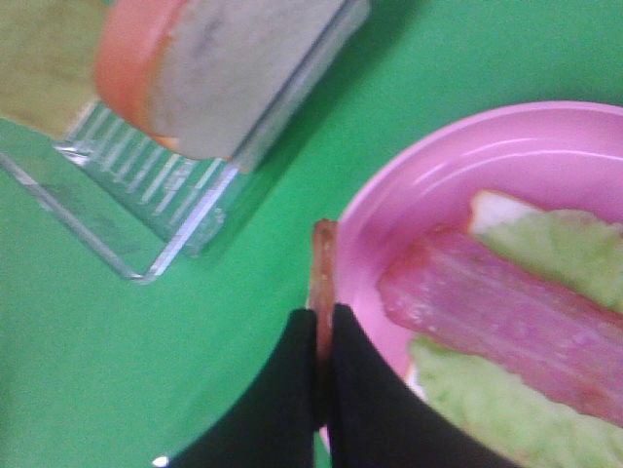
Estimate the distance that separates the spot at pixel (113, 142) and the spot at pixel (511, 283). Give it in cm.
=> 22.9 cm
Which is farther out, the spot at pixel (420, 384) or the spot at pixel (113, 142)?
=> the spot at pixel (113, 142)
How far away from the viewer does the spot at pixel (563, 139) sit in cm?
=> 22.4 cm
